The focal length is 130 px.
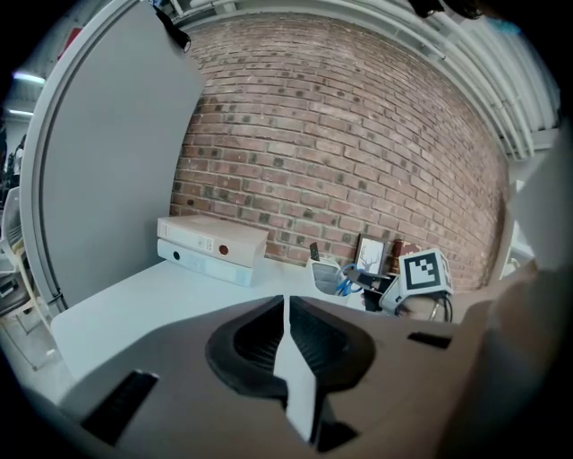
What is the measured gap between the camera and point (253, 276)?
14.57 inches

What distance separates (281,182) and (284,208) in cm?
10.7

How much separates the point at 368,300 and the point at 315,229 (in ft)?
1.17

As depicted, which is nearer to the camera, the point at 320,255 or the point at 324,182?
the point at 324,182

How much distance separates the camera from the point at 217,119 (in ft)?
1.62

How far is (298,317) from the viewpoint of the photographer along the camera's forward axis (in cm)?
9.0

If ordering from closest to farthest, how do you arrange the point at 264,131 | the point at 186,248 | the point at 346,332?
the point at 346,332, the point at 186,248, the point at 264,131

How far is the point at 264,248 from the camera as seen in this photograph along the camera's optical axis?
53.1 cm

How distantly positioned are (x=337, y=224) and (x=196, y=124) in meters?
0.83

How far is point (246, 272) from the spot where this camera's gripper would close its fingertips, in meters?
0.26

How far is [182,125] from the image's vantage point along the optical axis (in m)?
0.41

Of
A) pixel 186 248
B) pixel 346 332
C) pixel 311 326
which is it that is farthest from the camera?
pixel 186 248

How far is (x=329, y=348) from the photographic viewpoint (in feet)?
0.20

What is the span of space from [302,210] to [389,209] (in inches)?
16.08

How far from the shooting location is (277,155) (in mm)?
516

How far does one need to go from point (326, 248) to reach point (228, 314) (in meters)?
0.54

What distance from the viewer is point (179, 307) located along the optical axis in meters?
0.21

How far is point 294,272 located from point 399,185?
630 millimetres

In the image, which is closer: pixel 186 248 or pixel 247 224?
pixel 186 248

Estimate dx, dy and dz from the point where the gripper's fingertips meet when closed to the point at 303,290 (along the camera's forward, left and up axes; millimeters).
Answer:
(290, -44, -138)

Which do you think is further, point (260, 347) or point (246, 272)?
point (246, 272)

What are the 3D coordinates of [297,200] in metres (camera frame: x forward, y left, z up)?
(0.543, -0.046, 0.120)

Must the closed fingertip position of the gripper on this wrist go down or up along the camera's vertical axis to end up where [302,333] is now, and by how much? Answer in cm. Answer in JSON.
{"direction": "down", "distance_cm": 2.3}

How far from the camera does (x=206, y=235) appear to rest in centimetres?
32.2

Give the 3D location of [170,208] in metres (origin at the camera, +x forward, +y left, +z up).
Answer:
(0.567, 0.596, 0.109)

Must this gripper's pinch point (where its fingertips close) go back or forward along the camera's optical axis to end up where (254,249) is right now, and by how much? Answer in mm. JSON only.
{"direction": "forward", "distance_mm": 213}

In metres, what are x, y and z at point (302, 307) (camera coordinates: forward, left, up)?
(0.087, -0.011, -0.054)
